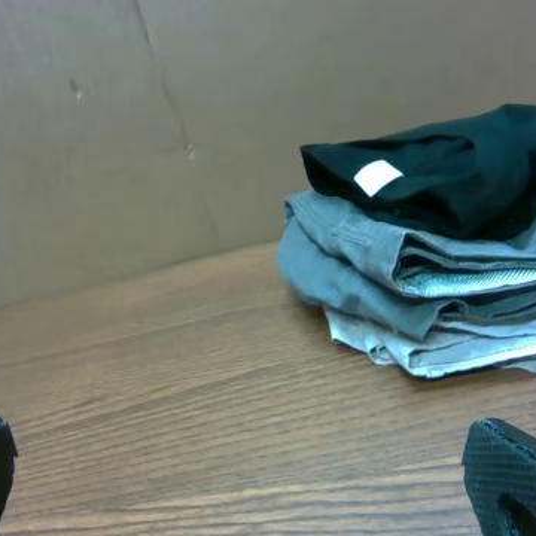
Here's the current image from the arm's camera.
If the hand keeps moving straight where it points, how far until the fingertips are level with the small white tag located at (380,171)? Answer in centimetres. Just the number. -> 34.5
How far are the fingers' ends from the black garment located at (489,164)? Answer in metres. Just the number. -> 0.335
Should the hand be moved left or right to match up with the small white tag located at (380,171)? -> right
